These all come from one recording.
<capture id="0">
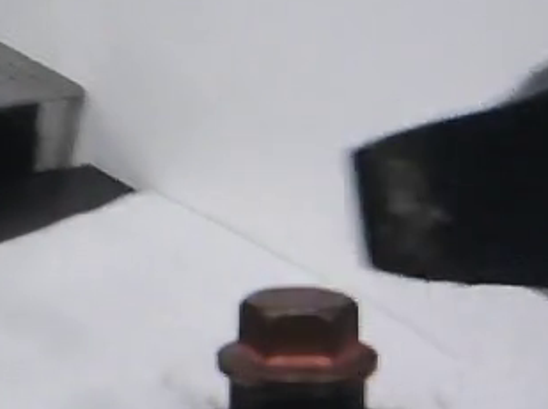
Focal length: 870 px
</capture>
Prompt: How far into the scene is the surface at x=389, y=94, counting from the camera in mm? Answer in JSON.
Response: {"value_mm": 658}

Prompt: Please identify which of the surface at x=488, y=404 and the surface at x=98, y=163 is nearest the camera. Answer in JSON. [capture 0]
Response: {"value": "surface at x=488, y=404"}

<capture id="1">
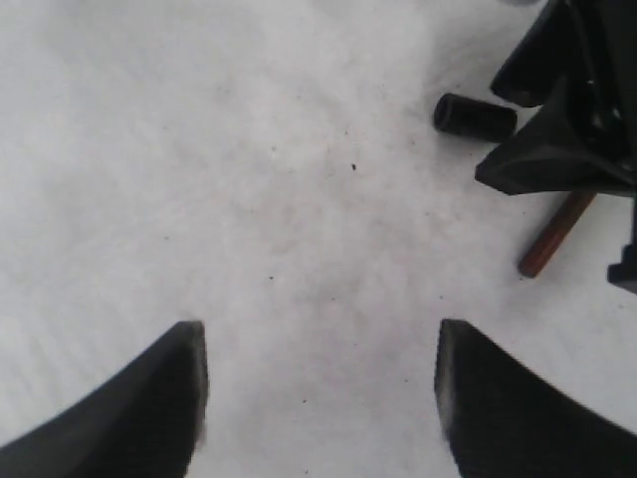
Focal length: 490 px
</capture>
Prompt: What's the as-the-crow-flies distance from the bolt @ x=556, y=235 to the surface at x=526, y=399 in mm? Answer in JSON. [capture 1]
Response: {"value_mm": 163}

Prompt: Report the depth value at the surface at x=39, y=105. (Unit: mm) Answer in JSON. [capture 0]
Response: {"value_mm": 762}

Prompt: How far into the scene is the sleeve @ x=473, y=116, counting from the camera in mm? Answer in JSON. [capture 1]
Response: {"value_mm": 219}

